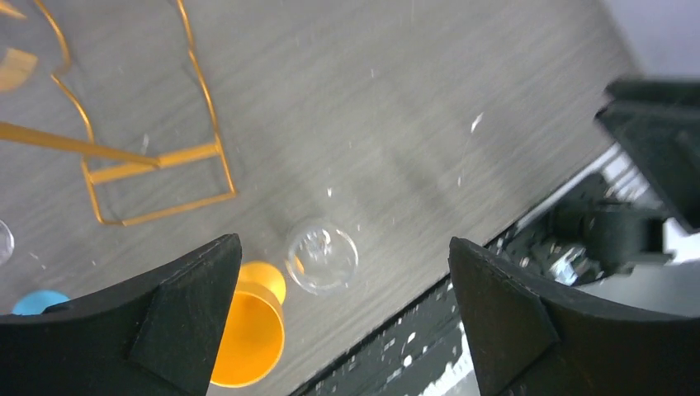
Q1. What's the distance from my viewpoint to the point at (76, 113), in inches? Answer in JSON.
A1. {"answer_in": 17.1}

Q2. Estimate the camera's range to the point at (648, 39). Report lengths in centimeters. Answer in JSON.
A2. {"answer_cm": 54.7}

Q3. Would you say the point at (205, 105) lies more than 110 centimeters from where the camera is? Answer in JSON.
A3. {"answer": false}

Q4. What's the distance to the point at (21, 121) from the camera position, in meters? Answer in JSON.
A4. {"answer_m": 0.425}

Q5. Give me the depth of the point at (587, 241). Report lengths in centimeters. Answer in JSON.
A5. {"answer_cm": 43.1}

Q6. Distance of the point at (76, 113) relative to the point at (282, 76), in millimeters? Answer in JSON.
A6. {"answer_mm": 257}

